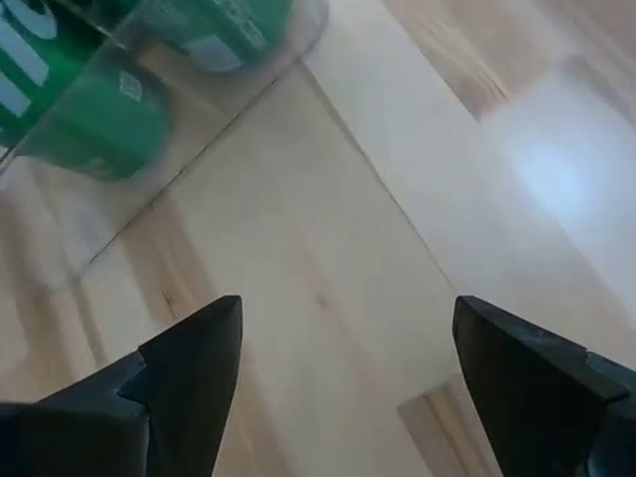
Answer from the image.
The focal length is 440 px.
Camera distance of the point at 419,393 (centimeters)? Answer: 17.2 centimeters or so.
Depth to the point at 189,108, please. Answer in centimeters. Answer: Maybe 23.6 centimeters.
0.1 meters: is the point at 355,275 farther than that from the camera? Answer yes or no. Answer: Yes.
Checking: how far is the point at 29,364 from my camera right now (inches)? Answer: Roughly 9.9 inches.
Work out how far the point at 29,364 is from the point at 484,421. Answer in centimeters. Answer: Best guess: 26.0 centimeters.
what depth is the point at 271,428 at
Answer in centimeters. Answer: It's roughly 19.1 centimeters from the lens.
